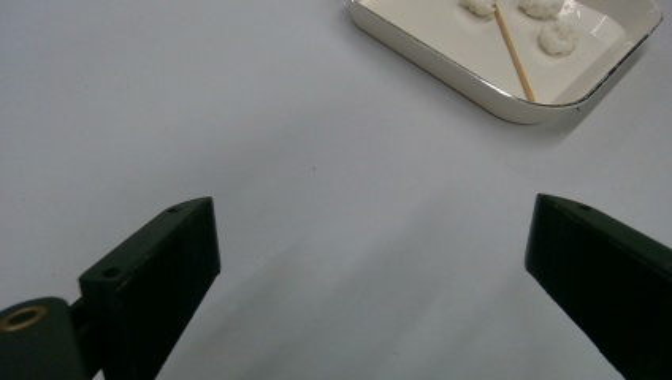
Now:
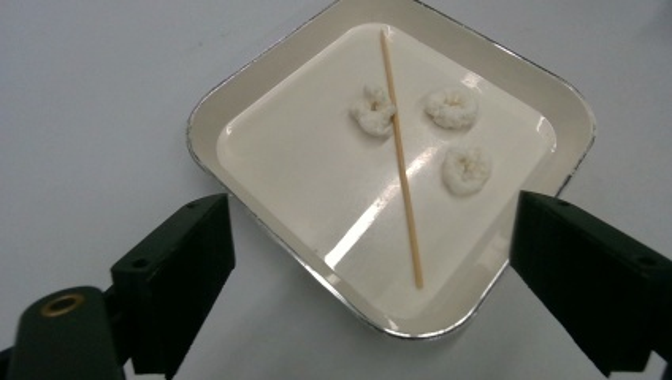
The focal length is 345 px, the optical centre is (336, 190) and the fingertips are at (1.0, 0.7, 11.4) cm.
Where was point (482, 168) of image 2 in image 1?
[574, 35]
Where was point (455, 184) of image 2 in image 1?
[553, 43]
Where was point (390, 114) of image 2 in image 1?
[492, 3]
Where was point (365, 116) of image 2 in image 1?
[474, 0]
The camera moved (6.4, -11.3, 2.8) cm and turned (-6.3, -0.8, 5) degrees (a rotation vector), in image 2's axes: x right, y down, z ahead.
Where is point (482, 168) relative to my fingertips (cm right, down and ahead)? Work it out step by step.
Match in image 1: (574, 35)
Lens distortion: small
Without the rotation = (574, 35) rotated by (6.3, 0.8, -5) degrees = (579, -37)
Disparity in y = -37 - 168 = -205 px
Pixels from centre = -37 - 190 = -227 px
Depth = (focal length * move down - pixels from centre * move ahead) / disparity = (345 * (-11.3) - (-227) * 2.8) / (-205) = (-3898.5 - (-635.6)) / (-205) = -3262.9 / (-205) = 15.9 cm
Right of the camera = (x - centre x) * depth / focal length = (482 - 336) * 15.9 / 345 = 6.7 cm
Down from the camera = (y - centre y) * depth / focal length = (168 - 190) * 15.9 / 345 = -1.0 cm
Offset = (right, down, depth) - fingertips = (6.7, -1.0, 15.9) - (1.0, 0.7, 11.4) = (5.7, -1.7, 4.5) cm
Between the fingers? no
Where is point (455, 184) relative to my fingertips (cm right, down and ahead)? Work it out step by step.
Match in image 1: (553, 43)
Lens distortion: small
Without the rotation = (553, 43) rotated by (6.3, 0.8, -5) degrees = (557, -26)
Disparity in y = -26 - 184 = -210 px
Pixels from centre = -26 - 190 = -216 px
Depth = (focal length * move down - pixels from centre * move ahead) / disparity = (345 * (-11.3) - (-216) * 2.8) / (-210) = (-3898.5 - (-604.8)) / (-210) = -3293.7 / (-210) = 15.7 cm
Right of the camera = (x - centre x) * depth / focal length = (455 - 336) * 15.7 / 345 = 5.4 cm
Down from the camera = (y - centre y) * depth / focal length = (184 - 190) * 15.7 / 345 = -0.3 cm
Offset = (right, down, depth) - fingertips = (5.4, -0.3, 15.7) - (1.0, 0.7, 11.4) = (4.4, -1.0, 4.3) cm
Between the fingers? no
